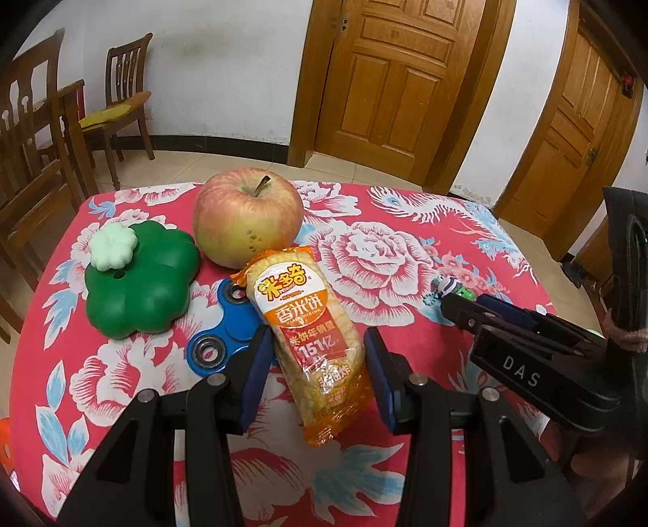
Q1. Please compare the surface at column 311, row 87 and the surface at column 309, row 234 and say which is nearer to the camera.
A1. surface at column 309, row 234

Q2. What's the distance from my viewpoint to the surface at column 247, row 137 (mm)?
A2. 1315

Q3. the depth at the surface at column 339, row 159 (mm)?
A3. 1585

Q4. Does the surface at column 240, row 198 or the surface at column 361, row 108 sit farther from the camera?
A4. surface at column 361, row 108

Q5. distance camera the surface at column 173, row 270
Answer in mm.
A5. 136

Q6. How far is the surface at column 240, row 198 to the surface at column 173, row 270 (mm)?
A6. 62

